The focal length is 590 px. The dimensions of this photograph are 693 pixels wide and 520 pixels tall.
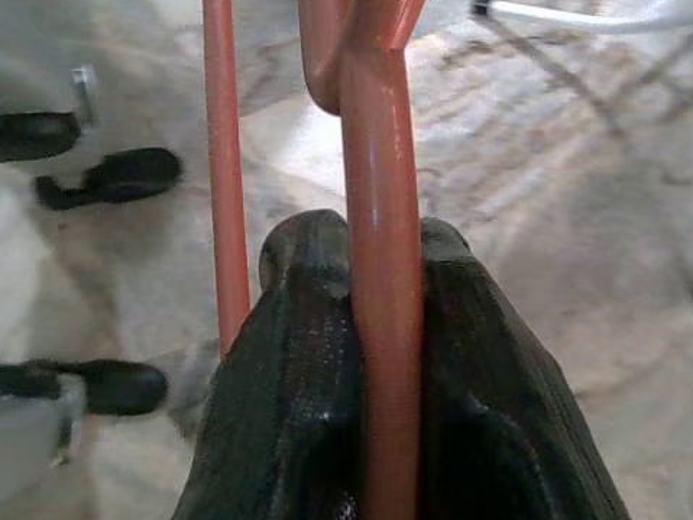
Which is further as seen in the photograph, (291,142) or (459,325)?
(291,142)

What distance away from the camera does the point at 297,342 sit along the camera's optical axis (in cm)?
6.1

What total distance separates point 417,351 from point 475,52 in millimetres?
979

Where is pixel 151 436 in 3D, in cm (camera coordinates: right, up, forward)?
(-25.6, -23.0, 79.5)

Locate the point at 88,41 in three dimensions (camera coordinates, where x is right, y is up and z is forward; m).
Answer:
(-0.387, 0.328, 0.879)

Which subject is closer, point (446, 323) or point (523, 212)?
point (446, 323)

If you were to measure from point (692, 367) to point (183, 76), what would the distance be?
0.899m

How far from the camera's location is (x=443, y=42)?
95.1cm

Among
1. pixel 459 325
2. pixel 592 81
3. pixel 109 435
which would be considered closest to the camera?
pixel 459 325

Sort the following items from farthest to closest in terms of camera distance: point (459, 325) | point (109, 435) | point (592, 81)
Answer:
point (592, 81) → point (109, 435) → point (459, 325)

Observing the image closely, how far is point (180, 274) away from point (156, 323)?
73mm

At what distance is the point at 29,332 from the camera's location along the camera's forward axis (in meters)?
0.806

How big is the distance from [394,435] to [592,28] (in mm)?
969

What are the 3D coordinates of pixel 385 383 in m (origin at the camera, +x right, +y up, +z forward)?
(0.004, -0.013, 0.063)

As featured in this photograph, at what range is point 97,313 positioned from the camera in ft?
2.662

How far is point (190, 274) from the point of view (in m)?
0.835

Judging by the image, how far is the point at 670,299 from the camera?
933mm

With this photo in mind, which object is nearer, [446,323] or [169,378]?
[446,323]

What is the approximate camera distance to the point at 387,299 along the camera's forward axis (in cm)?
6.4

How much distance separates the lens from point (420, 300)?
66 millimetres

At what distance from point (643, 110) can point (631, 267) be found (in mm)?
272

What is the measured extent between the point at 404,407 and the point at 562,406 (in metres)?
0.016

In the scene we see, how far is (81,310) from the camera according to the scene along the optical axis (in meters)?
0.810
